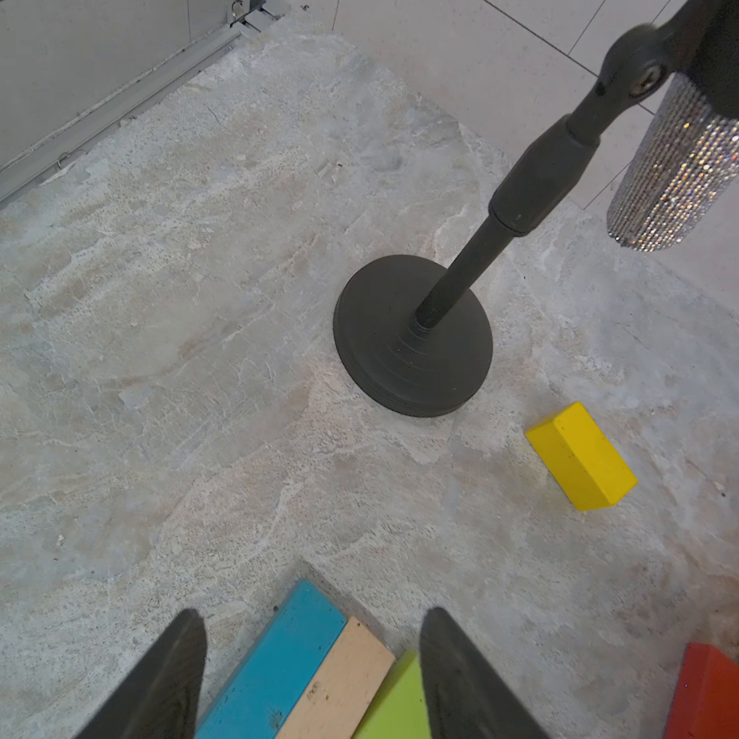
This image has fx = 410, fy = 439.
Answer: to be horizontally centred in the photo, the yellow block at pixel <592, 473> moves left.
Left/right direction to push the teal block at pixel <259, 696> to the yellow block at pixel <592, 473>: right.
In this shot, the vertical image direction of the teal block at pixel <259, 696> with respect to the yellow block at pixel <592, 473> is down.
